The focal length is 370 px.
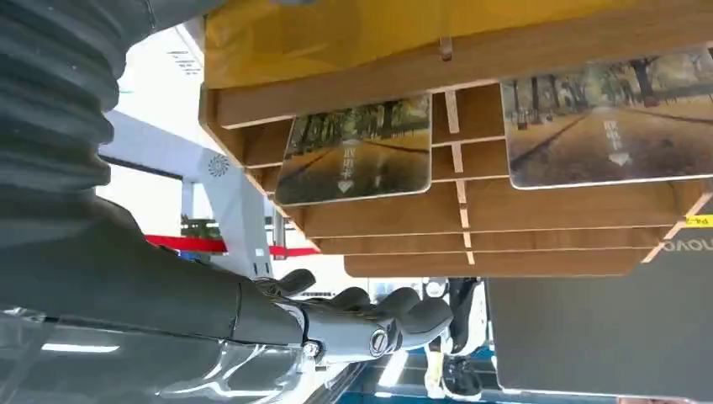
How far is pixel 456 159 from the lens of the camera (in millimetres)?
156

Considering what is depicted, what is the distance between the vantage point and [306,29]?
5.45 inches

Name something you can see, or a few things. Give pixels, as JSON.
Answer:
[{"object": "rack", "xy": [504, 244]}]

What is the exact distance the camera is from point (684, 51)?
105 mm

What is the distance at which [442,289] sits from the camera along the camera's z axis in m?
1.903
